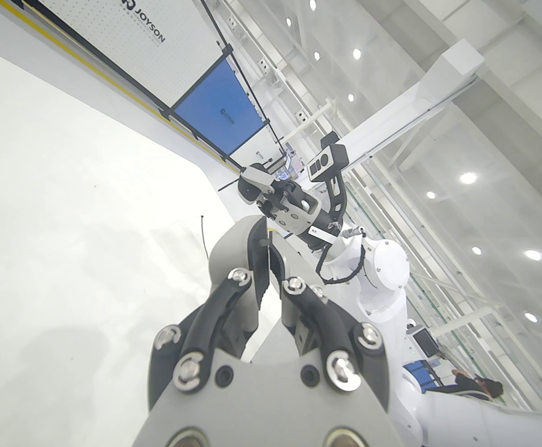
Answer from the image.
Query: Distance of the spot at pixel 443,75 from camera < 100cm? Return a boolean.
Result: False
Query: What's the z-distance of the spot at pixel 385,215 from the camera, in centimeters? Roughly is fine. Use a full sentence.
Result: The estimated depth of the spot at pixel 385,215 from the camera is 505cm.
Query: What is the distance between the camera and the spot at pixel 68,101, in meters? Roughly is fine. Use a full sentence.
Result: Seen from the camera, the spot at pixel 68,101 lies at a depth of 0.35m.
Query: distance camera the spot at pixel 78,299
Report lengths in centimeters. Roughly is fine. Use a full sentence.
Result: In this image, the depth of the spot at pixel 78,299 is roughly 20cm.
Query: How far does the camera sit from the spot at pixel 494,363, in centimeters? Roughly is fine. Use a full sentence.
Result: Seen from the camera, the spot at pixel 494,363 lies at a depth of 386cm.
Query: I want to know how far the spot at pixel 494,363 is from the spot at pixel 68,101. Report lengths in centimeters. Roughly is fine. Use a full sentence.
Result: The straight-line distance between the spot at pixel 494,363 and the spot at pixel 68,101 is 669cm.
